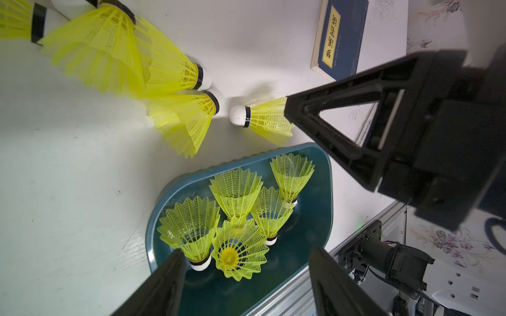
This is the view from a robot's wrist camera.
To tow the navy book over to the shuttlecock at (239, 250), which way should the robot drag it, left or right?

left

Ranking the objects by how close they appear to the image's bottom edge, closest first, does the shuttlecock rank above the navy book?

yes

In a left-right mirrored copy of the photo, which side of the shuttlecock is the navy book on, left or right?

left

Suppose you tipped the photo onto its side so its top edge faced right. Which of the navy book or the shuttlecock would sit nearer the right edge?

the navy book

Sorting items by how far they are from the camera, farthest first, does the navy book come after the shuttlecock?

no

